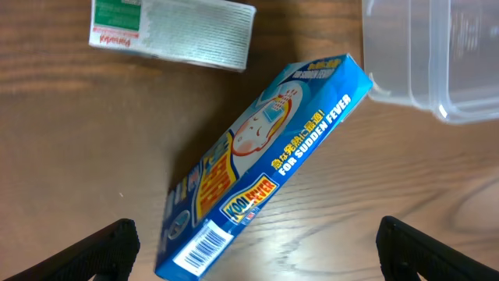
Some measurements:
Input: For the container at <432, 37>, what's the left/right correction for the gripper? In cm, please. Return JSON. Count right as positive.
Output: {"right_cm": 11.2}
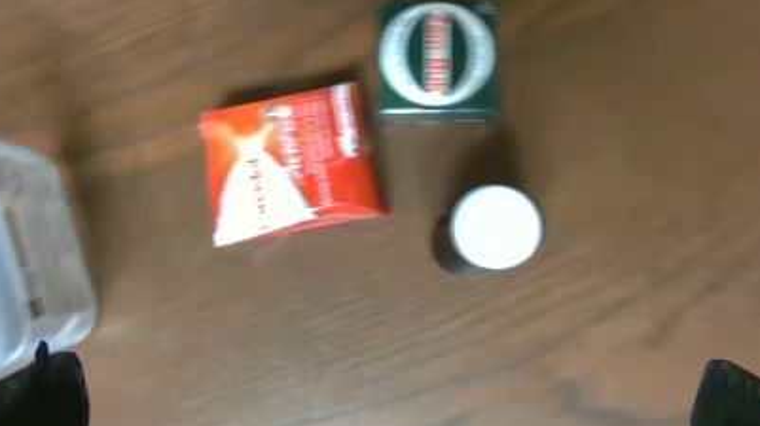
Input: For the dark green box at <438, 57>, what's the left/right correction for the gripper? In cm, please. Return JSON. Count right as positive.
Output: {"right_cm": 2.4}
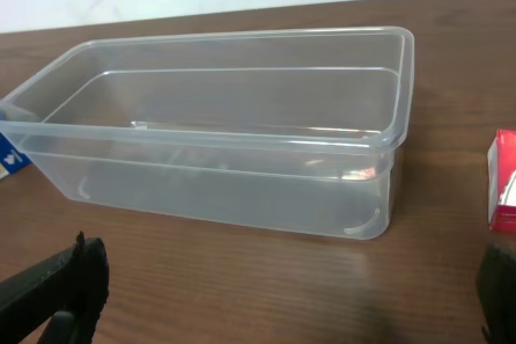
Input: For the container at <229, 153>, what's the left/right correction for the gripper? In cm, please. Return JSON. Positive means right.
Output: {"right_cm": -3.6}
